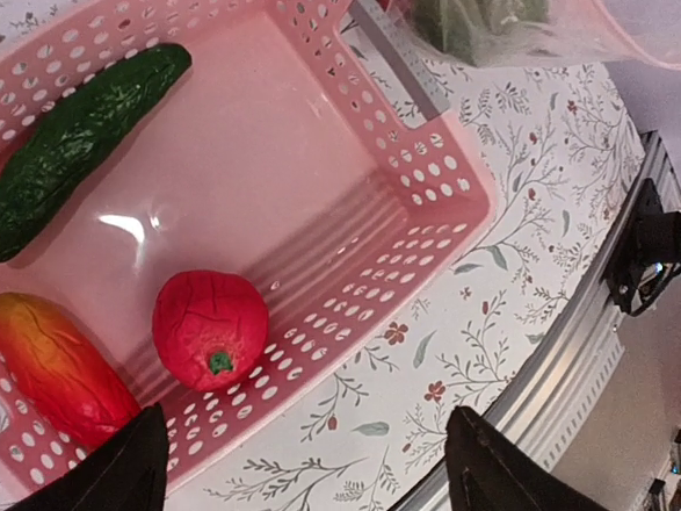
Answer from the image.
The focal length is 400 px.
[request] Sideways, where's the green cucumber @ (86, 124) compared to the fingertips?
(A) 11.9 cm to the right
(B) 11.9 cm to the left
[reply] (B)
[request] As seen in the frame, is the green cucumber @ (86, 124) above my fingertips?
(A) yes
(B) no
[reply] (A)
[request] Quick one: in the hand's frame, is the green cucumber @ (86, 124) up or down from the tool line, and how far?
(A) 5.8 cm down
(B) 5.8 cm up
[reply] (B)
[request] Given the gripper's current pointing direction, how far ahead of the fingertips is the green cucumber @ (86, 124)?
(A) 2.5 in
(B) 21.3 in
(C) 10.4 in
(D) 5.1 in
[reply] (D)
